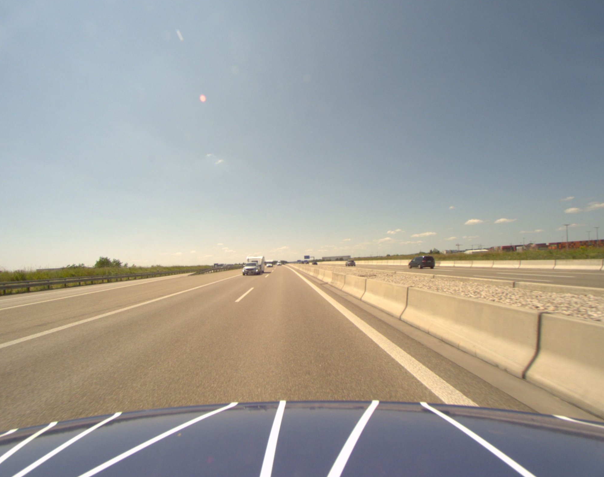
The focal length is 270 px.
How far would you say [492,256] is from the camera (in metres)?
37.3

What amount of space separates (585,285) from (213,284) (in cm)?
2111

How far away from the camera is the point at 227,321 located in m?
7.60

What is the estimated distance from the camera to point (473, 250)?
1677 inches

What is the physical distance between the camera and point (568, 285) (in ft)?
44.8

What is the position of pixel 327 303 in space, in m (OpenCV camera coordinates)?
(0.95, 2.52, 10.55)

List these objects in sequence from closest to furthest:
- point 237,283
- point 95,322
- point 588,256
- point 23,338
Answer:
point 23,338 < point 95,322 < point 237,283 < point 588,256

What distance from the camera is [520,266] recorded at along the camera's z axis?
29090mm

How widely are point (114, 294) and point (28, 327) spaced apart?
28.3ft

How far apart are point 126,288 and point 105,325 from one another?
13292 millimetres

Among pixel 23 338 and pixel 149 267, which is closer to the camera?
pixel 23 338

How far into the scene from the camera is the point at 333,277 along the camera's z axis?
17.1m

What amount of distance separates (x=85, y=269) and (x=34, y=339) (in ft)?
107

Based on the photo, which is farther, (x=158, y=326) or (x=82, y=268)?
(x=82, y=268)

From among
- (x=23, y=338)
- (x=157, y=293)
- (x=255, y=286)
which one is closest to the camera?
(x=23, y=338)

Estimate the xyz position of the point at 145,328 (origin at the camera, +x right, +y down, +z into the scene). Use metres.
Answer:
(-4.14, 2.37, 6.75)

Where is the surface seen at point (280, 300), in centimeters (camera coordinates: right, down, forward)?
(-98, 264, 1148)

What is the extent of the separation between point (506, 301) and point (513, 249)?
120 feet

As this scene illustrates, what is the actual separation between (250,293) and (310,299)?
4.18m

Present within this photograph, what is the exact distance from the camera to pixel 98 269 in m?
34.1

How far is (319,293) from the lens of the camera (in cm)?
1357

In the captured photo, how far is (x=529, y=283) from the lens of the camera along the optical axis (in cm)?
1524

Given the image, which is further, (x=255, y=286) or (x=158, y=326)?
(x=255, y=286)
